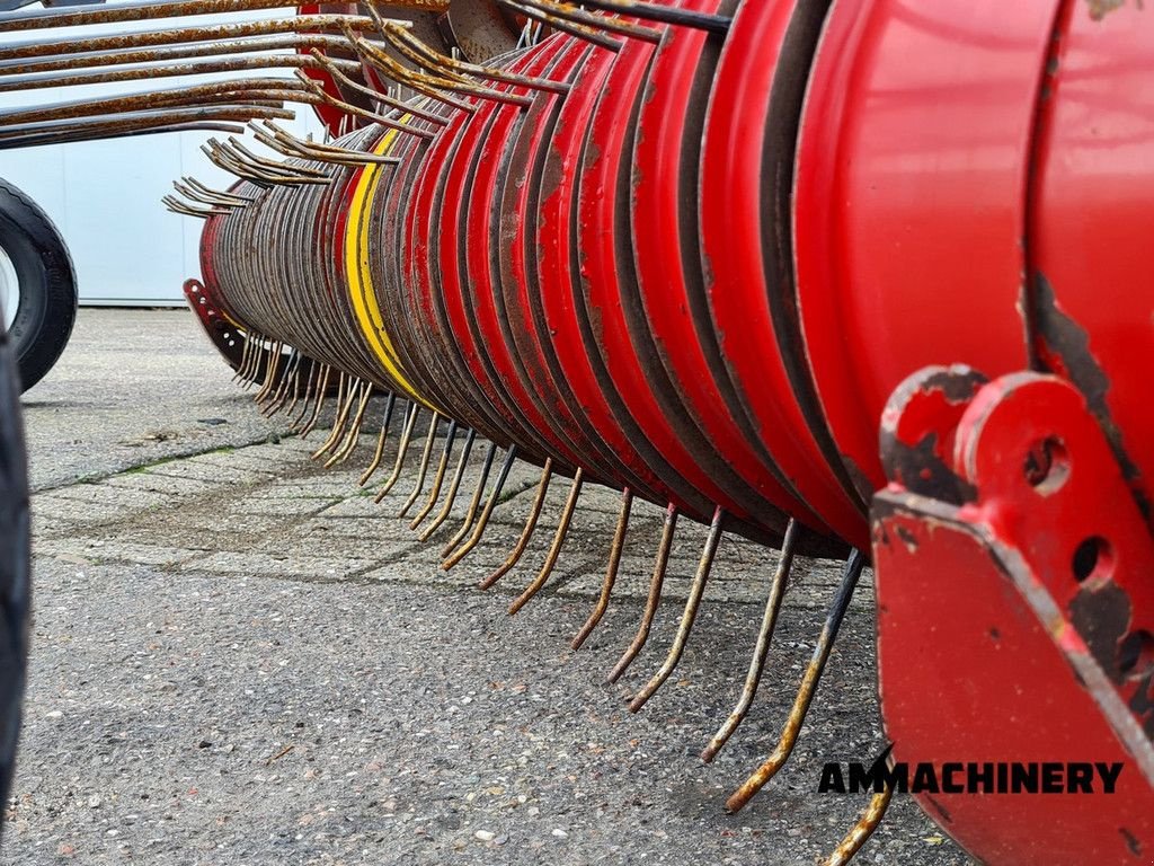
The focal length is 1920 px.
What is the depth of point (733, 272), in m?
1.055
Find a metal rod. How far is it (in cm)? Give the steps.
Location: (804, 688)
Edge pixels: (736, 811), (863, 557)
Size in the image = √((863 − 736)² + (811 − 557)²) = 284 px
Real size ≈ 17.0 cm
Depth = focal length × real size / size in the image = 1920 × 17.0 / 284 = 114.9 cm
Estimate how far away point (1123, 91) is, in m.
0.876
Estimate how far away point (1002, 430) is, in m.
0.872
